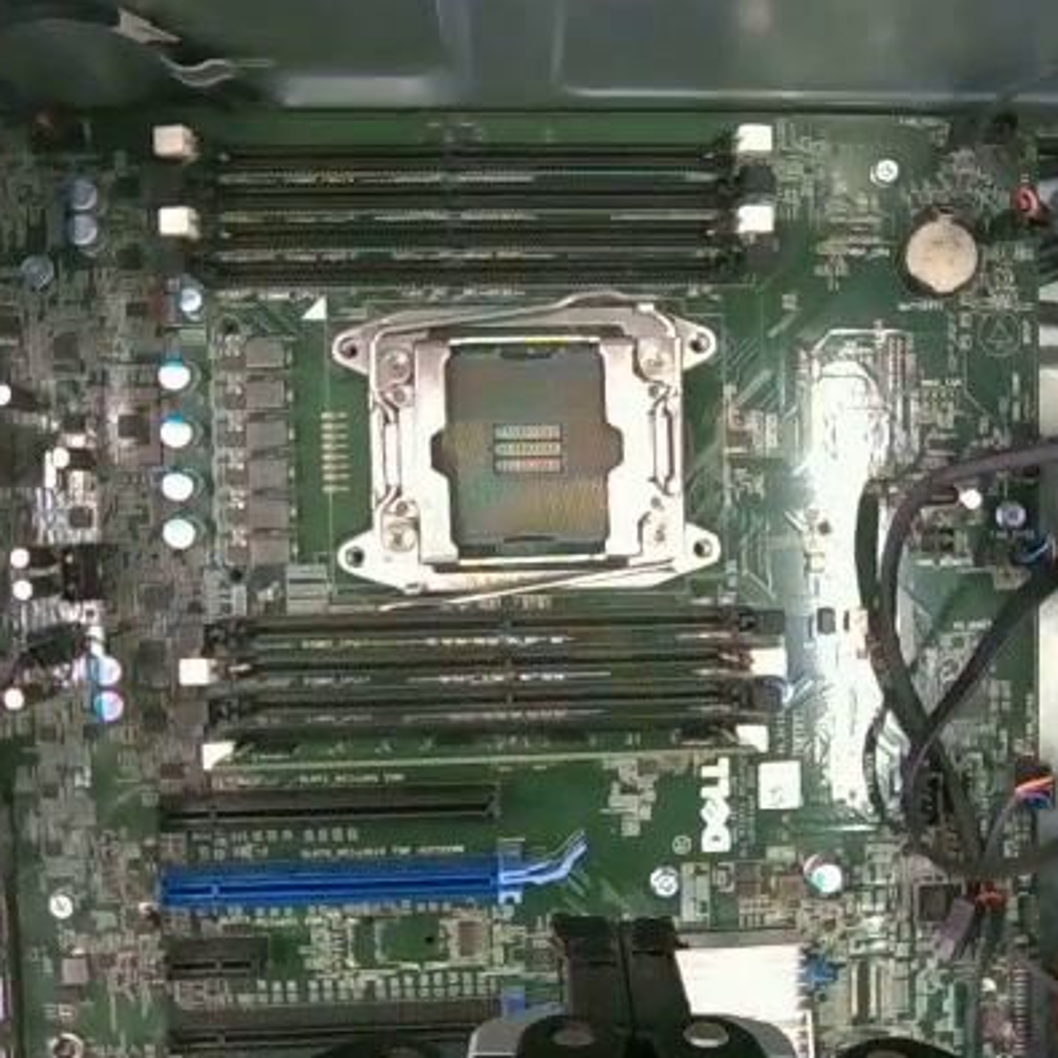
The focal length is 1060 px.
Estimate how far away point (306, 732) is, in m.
0.286
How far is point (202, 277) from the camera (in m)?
0.269
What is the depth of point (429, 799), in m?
0.283
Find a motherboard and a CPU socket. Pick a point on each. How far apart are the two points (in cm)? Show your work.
Motherboard: at (416, 459), depth ~ 27.9 cm
CPU socket: at (529, 456), depth ~ 28.5 cm
Offset in the image plane ~ 3.0 cm
Depth offset = 28.5 - 27.9 = 0.6 cm
Total distance = sqrt(offset in the image plane**2 + depth offset**2) = sqrt(3.0**2 + 0.6**2) = 3.1 cm
